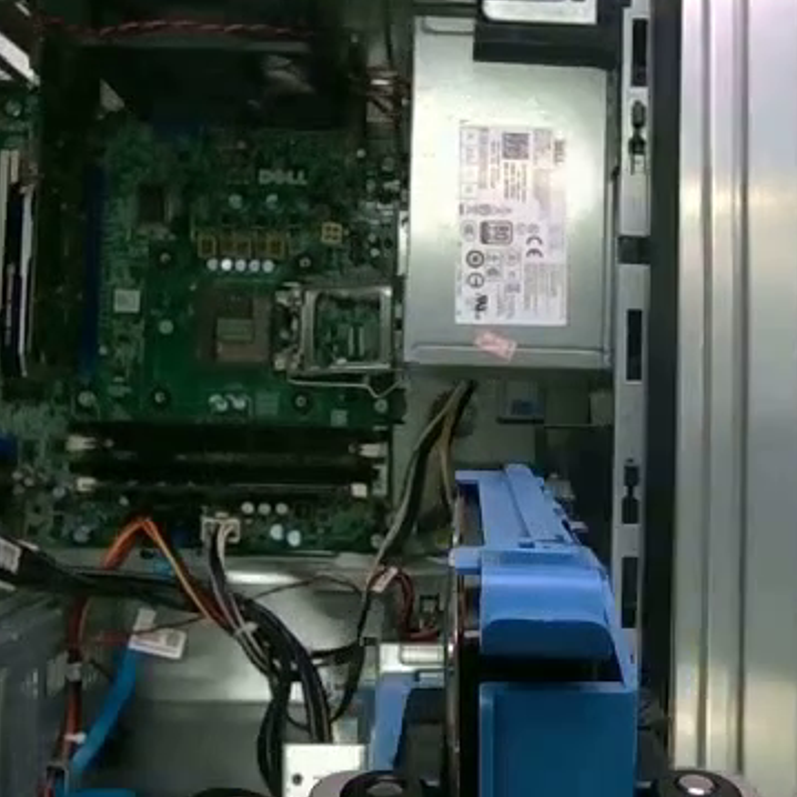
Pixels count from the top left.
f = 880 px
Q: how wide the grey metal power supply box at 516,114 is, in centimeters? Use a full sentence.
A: The breadth of the grey metal power supply box at 516,114 is about 7.8 centimeters.
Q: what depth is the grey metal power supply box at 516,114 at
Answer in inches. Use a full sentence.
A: The distance from the camera to the grey metal power supply box at 516,114 is 13.5 inches.
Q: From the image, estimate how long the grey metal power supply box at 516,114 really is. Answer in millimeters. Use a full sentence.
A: End to end, the grey metal power supply box at 516,114 spans about 119 millimeters.
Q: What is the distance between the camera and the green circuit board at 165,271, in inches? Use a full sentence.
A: The range from the camera to the green circuit board at 165,271 is 18.6 inches.
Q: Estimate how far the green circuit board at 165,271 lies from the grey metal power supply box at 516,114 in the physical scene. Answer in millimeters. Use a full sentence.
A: The distance separating the grey metal power supply box at 516,114 and the green circuit board at 165,271 is roughly 228 millimeters.
